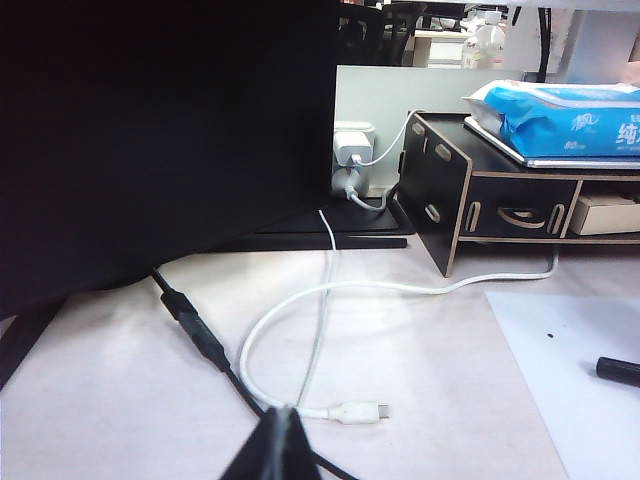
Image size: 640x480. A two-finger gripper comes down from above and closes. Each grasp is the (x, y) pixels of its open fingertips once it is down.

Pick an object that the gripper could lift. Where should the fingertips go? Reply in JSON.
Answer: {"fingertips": [[166, 339], [214, 319]]}

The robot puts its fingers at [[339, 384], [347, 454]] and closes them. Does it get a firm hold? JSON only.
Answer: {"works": true}

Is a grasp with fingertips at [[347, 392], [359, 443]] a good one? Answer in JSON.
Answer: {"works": true}

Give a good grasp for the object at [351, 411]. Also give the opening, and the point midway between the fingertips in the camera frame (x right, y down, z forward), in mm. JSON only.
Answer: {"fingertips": [[347, 396], [350, 438]], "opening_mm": 33, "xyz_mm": [13, 112, 291]}

